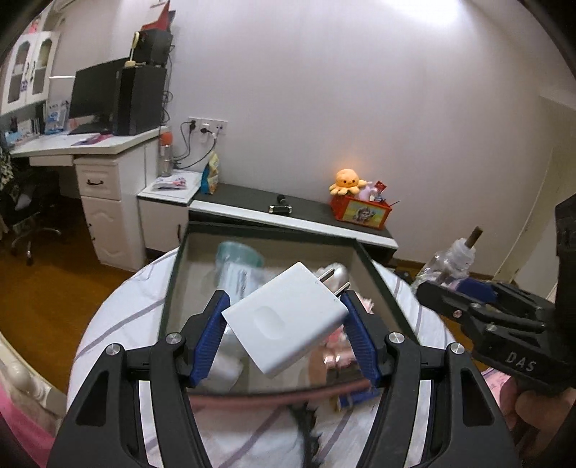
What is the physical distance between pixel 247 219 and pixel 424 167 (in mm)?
1254

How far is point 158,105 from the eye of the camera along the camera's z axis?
0.929 m

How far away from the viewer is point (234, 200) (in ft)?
3.840

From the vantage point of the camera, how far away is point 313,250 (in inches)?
14.30

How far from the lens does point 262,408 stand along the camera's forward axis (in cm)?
16.9

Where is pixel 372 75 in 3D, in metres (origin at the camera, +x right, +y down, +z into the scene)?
(0.523, -0.937, 0.962)

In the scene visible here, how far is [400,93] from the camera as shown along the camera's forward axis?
1005mm

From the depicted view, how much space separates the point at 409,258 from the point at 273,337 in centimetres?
199.1

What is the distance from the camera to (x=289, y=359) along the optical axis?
9.0 centimetres

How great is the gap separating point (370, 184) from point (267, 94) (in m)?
0.792

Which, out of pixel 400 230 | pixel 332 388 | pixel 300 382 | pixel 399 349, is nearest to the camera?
pixel 399 349

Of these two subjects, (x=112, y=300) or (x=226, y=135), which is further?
(x=226, y=135)

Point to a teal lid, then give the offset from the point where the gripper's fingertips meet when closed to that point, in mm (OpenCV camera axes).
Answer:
[240, 254], offset (-52, -13, 143)

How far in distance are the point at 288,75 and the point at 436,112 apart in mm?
1002

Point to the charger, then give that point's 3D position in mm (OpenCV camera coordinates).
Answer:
(288, 319), at (3, 40, 101)

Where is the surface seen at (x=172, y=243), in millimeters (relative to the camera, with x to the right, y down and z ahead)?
(-610, 38, 1124)

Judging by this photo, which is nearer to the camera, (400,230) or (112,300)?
(112,300)

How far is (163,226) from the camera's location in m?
1.059

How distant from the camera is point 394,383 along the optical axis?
49 mm
